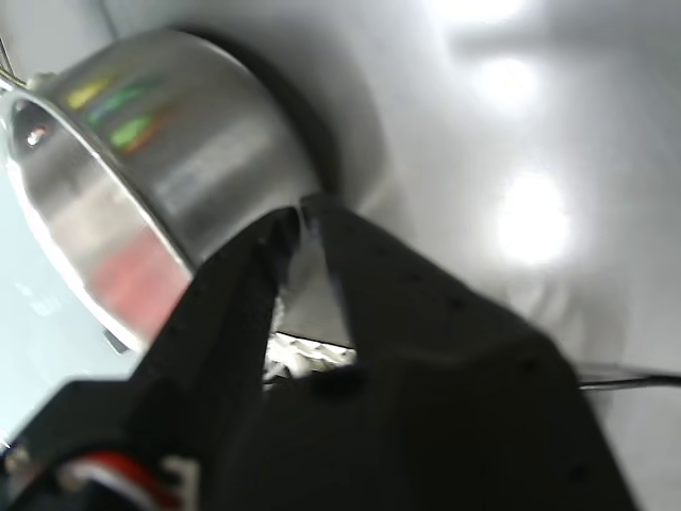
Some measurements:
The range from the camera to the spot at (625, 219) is 15.7 centimetres.
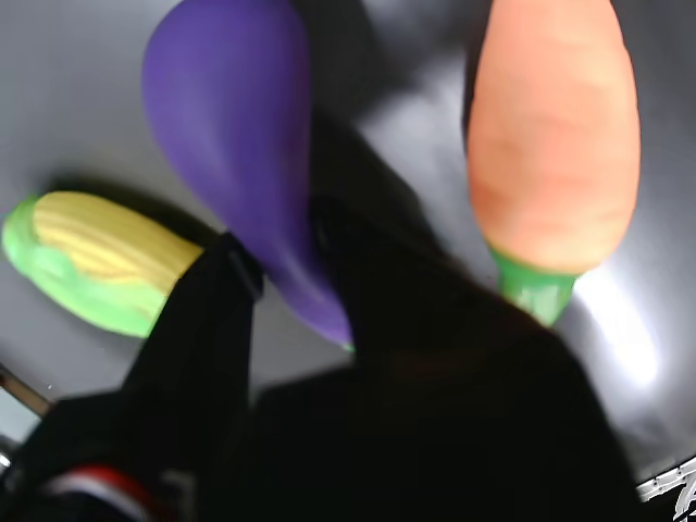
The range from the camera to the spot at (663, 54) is 10.2 centimetres.
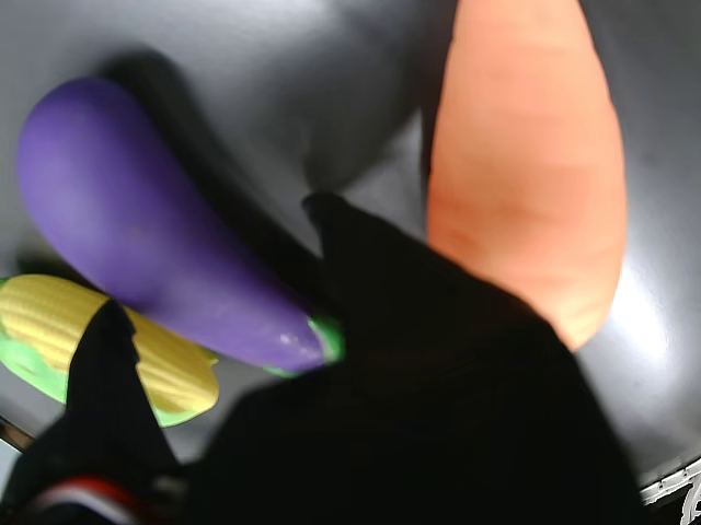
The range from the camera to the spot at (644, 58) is 8.9 centimetres.
